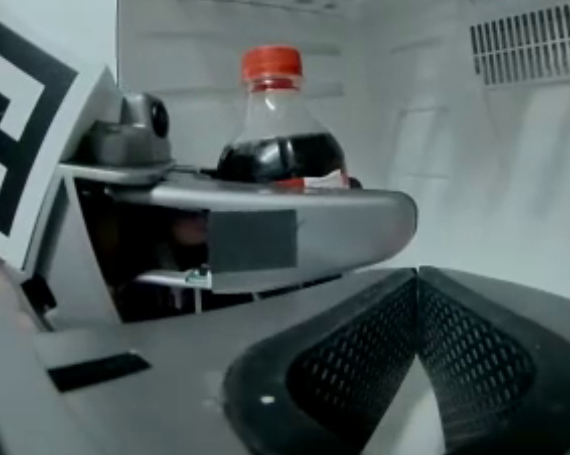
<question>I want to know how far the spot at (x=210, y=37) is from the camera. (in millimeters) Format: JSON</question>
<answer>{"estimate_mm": 205}</answer>
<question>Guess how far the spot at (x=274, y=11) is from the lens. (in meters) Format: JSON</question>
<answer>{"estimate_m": 0.217}</answer>
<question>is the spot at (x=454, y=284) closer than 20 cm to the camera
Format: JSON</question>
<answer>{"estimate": true}</answer>
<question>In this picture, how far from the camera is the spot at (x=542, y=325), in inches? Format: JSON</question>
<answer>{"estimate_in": 2.5}</answer>
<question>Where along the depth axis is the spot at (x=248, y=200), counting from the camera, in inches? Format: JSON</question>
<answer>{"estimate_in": 4.0}</answer>
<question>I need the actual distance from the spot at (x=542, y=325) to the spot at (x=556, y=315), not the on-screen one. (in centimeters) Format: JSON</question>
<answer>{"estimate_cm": 0.7}</answer>
